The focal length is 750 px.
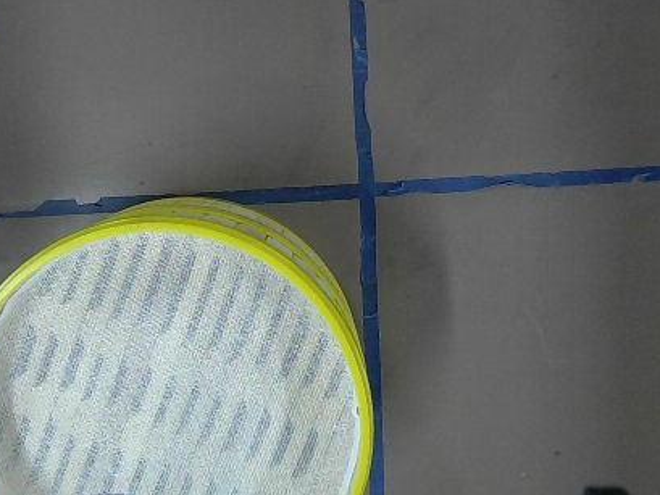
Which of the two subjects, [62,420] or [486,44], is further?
[486,44]

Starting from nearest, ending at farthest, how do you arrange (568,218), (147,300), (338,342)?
1. (338,342)
2. (147,300)
3. (568,218)

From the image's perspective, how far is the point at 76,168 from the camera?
0.474 m

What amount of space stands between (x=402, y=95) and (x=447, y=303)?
0.455ft

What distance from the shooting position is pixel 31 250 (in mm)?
480

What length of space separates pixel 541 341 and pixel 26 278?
1.070ft

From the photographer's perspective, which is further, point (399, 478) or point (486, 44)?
point (399, 478)

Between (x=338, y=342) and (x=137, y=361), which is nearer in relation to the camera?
(x=338, y=342)

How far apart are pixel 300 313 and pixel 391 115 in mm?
151

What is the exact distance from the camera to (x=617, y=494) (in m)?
0.146

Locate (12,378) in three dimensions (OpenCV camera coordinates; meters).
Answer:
(-0.173, 0.071, 0.400)

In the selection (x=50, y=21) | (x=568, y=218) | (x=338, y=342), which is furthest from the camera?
(x=568, y=218)

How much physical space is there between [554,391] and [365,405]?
0.622 ft

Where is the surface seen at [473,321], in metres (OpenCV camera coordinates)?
(0.095, 0.049, 0.501)

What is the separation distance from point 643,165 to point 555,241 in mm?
73

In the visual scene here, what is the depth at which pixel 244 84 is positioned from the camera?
47.1 cm

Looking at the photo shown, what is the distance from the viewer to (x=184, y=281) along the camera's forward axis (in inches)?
15.74

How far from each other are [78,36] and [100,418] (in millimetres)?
235

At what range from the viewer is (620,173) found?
1.611ft

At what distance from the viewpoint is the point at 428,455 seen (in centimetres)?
51.4

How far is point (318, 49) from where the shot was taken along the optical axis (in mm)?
469

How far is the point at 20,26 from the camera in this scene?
459 millimetres

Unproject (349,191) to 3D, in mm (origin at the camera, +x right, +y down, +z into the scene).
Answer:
(12, -36, 485)
